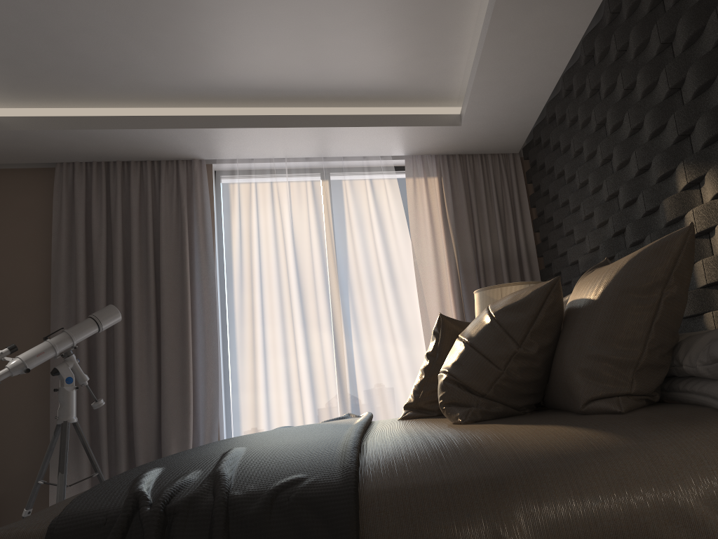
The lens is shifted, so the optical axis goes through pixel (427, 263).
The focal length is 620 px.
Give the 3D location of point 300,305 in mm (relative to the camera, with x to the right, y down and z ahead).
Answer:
(-923, 309, 4505)

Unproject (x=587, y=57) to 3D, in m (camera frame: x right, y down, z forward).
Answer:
(0.88, -1.13, 3.38)

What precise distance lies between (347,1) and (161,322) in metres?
2.41

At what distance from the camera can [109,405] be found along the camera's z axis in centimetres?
403

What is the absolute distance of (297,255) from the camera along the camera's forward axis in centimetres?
451

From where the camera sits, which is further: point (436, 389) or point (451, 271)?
point (451, 271)

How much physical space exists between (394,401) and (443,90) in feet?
7.31

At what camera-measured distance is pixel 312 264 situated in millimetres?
4532

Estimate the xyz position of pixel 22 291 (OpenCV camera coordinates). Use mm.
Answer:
(-2722, 190, 4148)

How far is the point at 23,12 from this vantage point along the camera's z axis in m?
2.96

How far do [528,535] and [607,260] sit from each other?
1311mm

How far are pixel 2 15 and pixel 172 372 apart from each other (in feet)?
7.31

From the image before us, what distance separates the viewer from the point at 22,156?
4.12 metres

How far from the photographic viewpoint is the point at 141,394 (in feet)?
13.1

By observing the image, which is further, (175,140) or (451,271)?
(451,271)

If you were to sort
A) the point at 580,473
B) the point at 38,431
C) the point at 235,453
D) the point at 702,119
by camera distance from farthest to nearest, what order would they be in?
1. the point at 38,431
2. the point at 702,119
3. the point at 235,453
4. the point at 580,473

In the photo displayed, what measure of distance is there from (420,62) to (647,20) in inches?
60.8

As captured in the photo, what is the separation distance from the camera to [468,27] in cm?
349

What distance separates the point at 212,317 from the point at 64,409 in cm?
110

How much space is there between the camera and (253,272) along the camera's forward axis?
14.7ft

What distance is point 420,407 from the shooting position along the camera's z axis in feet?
7.77

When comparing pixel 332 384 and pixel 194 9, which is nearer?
pixel 194 9

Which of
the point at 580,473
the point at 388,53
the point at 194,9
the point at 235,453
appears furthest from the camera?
the point at 388,53
